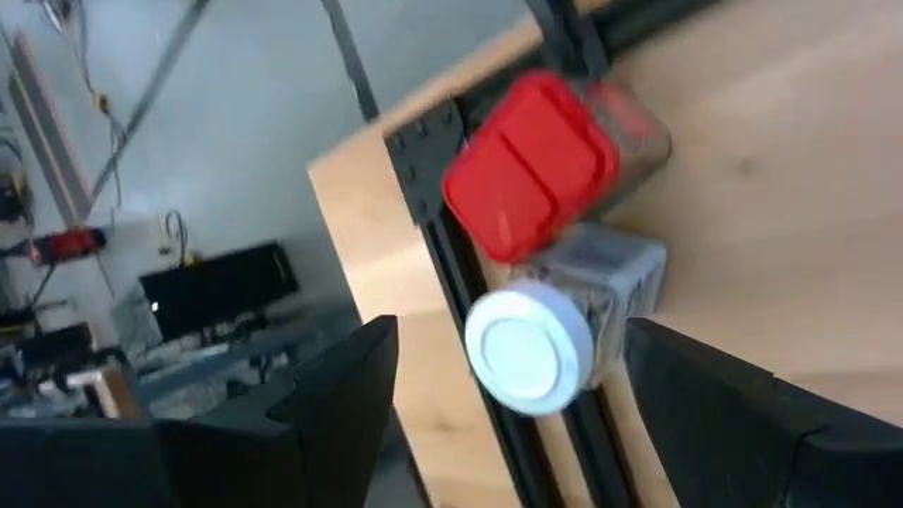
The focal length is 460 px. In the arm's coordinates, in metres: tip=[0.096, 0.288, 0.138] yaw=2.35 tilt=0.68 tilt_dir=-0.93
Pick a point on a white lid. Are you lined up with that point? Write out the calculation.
White lid: at (529, 346)
Spot straight below the gripper: (601, 275)
Offset right in the image ≈ -0.012 m
Offset up in the image ≈ -0.021 m
Image right, in the arm's axes = (cos(yaw), sin(yaw)) = (cos(2.35), sin(2.35)) = (-0.703, 0.711)
Image up, in the arm's axes = (-sin(yaw), cos(yaw)) = (-0.711, -0.703)
Move = offset right × image right + offset up × image up = -0.012 × (-0.703, 0.711) + (-0.021) × (-0.711, -0.703) = (0.023, 0.006) m
New position = tip + move = (0.096, 0.288) + (0.023, 0.006) = (0.119, 0.294) m
Distance to move = √(0.023² + 0.006²) = 0.024 m
Lined up (within 0.02 m)? 0.024 ≥ 0.02, so no
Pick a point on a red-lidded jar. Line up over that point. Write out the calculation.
Red-lidded jar: at (529, 157)
Spot straight below the gripper: (601, 275)
Offset right in the image ≈ -0.027 m
Offset up in the image ≈ 0.039 m
Image right, in the arm's axes = (cos(yaw), sin(yaw)) = (cos(2.35), sin(2.35)) = (-0.703, 0.711)
Image up, in the arm's axes = (-sin(yaw), cos(yaw)) = (-0.711, -0.703)
Move = offset right × image right + offset up × image up = -0.027 × (-0.703, 0.711) + 0.039 × (-0.711, -0.703) = (-0.009, -0.047) m
New position = tip + move = (0.096, 0.288) + (-0.009, -0.047) = (0.087, 0.241) m
Distance to move = √((-0.009)² + (-0.047)²) = 0.048 m
Lined up to begin with (within 0.02 m)? 0.048 ≥ 0.02, so no
